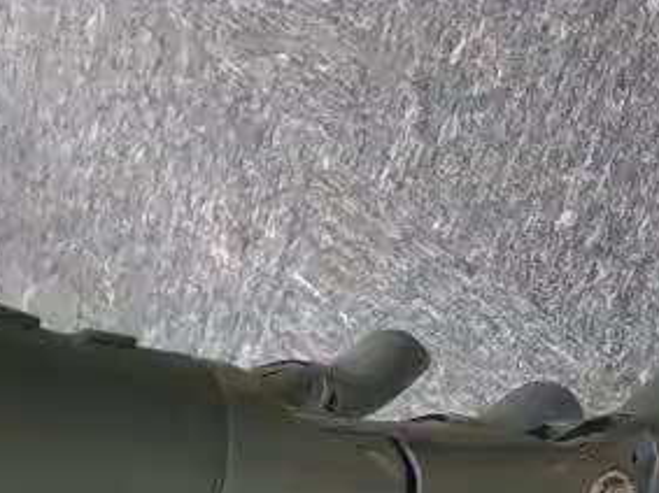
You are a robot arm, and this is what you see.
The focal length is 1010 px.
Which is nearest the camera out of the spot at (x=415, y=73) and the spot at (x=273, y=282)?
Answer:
the spot at (x=415, y=73)
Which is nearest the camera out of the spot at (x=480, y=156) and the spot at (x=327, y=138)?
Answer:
the spot at (x=480, y=156)
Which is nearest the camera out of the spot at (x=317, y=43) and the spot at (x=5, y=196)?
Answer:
the spot at (x=317, y=43)
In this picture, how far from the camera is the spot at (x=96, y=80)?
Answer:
148.9 cm
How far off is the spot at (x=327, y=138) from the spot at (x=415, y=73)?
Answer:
15.2 cm
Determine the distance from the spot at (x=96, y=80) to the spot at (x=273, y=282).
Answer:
43.6 cm
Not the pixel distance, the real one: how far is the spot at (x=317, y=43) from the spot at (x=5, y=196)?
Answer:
72.5 cm
